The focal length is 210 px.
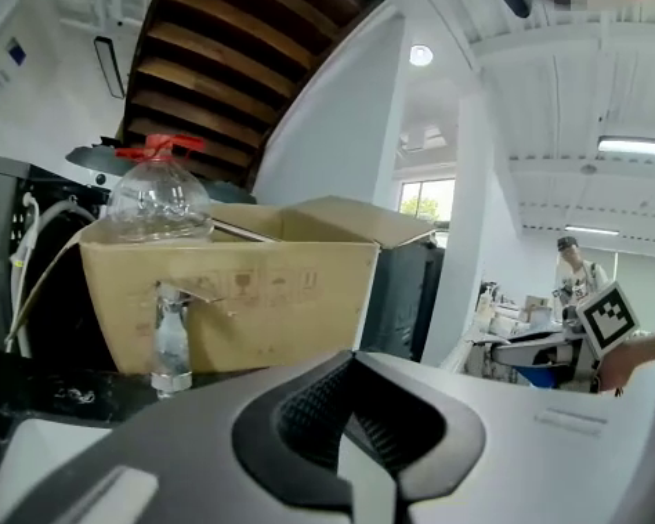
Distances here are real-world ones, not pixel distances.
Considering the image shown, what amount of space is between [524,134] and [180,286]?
3.088 meters

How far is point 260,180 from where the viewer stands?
2.030 meters

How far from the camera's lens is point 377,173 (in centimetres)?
78.6

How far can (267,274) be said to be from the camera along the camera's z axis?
13.40 inches

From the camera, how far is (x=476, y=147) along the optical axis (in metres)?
1.168

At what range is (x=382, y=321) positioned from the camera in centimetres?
100.9

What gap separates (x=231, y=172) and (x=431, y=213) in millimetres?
5298

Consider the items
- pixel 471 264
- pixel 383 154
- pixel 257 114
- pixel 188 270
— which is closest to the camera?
pixel 188 270

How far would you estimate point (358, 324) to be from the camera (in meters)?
0.504

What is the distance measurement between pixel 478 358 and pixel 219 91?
1974 millimetres

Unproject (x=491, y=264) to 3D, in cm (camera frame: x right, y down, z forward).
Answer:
(465.2, 10.3, 491.8)

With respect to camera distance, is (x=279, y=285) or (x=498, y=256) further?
(x=498, y=256)

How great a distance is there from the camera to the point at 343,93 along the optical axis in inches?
42.73

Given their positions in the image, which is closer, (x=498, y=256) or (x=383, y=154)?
(x=383, y=154)

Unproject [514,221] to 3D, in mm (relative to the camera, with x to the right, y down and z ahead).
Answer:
(4279, -916, 3660)

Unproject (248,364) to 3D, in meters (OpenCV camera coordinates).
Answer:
(-0.154, 0.194, 0.369)

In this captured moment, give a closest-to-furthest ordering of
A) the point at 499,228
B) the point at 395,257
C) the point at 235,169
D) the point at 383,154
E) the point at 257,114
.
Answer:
the point at 383,154 < the point at 395,257 < the point at 257,114 < the point at 235,169 < the point at 499,228

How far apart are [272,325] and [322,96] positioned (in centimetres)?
162.4

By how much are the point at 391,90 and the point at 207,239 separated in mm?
991

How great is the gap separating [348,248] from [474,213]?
123.0cm

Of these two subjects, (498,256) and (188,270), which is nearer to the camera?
(188,270)

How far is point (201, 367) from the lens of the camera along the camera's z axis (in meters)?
0.322

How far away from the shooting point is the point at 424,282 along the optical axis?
1.458 meters
